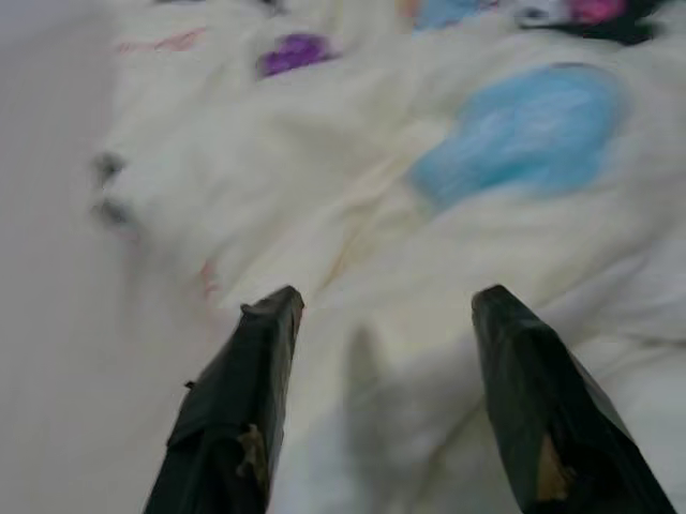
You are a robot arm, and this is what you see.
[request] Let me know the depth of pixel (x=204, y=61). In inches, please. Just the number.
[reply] 18.3
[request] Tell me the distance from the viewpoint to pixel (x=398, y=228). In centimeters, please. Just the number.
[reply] 26.5
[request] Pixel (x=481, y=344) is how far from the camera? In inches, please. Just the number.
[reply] 4.0
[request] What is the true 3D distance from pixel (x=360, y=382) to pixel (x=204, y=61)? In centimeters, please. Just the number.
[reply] 43.1
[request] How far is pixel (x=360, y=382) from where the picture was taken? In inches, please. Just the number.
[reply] 5.8
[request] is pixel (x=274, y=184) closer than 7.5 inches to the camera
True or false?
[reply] false
